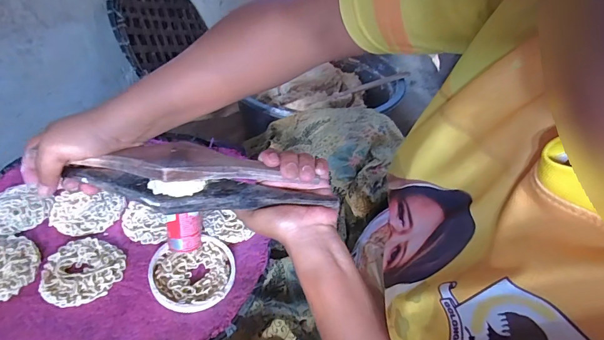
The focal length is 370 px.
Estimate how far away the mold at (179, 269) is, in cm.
39.0
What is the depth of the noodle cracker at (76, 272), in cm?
37.9
